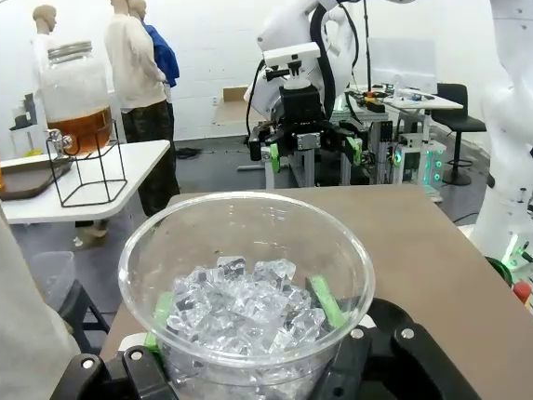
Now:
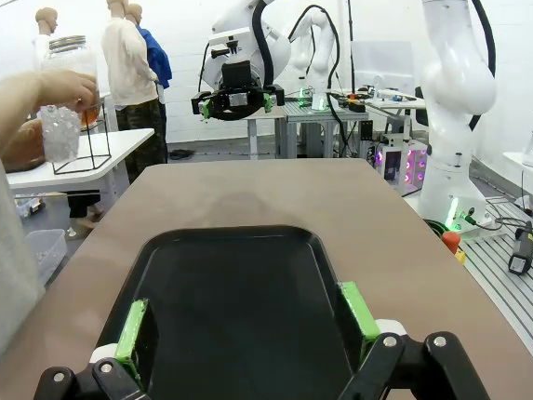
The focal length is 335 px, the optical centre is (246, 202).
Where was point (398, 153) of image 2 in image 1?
[417, 155]
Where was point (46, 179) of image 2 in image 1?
[52, 214]
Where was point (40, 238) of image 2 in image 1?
[47, 262]
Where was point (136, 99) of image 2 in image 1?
[143, 101]
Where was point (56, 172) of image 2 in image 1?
[63, 204]
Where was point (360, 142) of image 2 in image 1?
[379, 143]
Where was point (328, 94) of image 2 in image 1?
[347, 93]
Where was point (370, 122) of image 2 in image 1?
[390, 122]
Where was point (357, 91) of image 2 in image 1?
[373, 88]
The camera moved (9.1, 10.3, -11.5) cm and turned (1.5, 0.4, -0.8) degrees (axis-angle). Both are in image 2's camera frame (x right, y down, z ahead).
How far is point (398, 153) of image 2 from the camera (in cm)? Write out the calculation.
In image 1: (417, 155)
Lens distortion: too large to triangulate
Estimated depth ≈ 248.5 cm
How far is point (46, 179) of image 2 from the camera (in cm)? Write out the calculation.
In image 1: (52, 214)
Lens distortion: too large to triangulate
Estimated depth ≈ 82.4 cm
